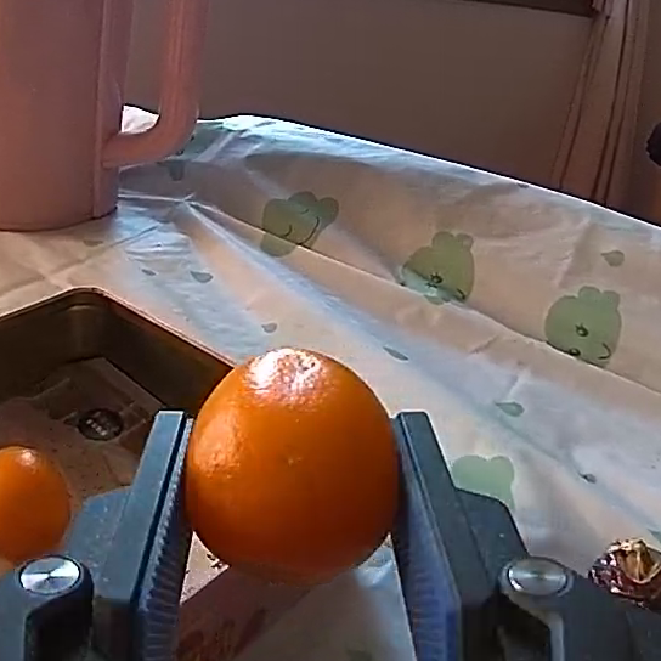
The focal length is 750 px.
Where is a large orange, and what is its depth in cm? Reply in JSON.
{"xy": [292, 469], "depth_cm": 9.8}
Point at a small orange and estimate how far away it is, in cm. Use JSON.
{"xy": [18, 500], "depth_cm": 21.8}
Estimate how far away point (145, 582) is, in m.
0.08
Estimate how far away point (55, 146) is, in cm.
45.4
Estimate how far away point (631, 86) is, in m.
2.18
